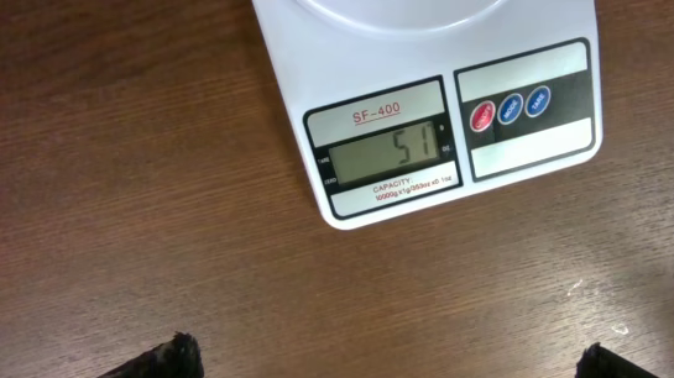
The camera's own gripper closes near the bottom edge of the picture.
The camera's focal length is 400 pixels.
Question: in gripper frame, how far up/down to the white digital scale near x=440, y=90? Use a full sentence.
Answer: The up/down offset of the white digital scale near x=440, y=90 from the tool axis, in the gripper's frame, is 4.5 centimeters up.

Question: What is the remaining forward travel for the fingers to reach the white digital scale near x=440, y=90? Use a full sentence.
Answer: Projected onto the approach axis, the distance from the fingertips to the white digital scale comes to 12.8 centimeters.

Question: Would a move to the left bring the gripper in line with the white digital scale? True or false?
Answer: false

